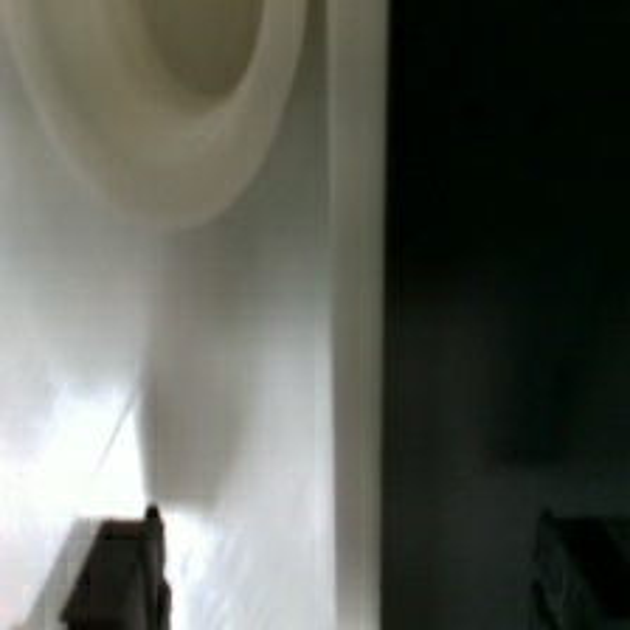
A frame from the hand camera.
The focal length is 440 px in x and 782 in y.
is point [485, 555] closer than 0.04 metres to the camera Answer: No.
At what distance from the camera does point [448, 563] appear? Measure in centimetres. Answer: It's 10.8 centimetres away.
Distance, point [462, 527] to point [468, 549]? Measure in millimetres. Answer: About 4 millimetres.
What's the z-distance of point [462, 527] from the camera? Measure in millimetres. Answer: The camera is 106 millimetres from point [462, 527].
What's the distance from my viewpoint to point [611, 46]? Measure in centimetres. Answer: I'd say 8.2 centimetres.
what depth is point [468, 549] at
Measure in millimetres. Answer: I'd say 107 millimetres.
